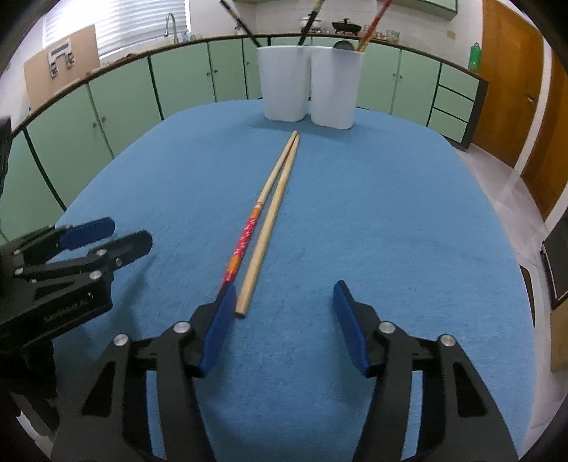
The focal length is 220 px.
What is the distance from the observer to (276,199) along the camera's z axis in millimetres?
176

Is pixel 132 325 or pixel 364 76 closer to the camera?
pixel 132 325

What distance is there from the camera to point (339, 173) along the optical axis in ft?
0.69

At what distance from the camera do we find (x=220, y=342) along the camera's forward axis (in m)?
0.08

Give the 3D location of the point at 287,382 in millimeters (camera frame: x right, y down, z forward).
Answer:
(2, 78, 93)

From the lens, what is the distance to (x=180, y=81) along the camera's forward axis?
1108 mm

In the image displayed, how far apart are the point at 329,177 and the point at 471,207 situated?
17.4cm

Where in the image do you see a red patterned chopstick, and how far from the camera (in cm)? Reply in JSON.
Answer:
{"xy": [245, 238], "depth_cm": 15.1}

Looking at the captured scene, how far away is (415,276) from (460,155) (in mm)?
2007

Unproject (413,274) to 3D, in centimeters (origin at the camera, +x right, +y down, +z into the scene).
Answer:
(9.0, 3.0, 13.2)

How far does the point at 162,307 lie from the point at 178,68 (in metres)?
1.60

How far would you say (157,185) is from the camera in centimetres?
20.7

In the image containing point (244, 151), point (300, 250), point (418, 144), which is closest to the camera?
point (300, 250)

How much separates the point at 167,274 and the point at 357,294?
129 mm

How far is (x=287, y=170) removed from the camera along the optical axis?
205mm

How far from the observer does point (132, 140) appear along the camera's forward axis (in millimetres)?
1037

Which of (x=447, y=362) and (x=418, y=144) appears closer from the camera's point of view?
(x=447, y=362)

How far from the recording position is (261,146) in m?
0.25

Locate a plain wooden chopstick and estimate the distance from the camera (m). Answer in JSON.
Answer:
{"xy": [270, 220], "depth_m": 0.162}
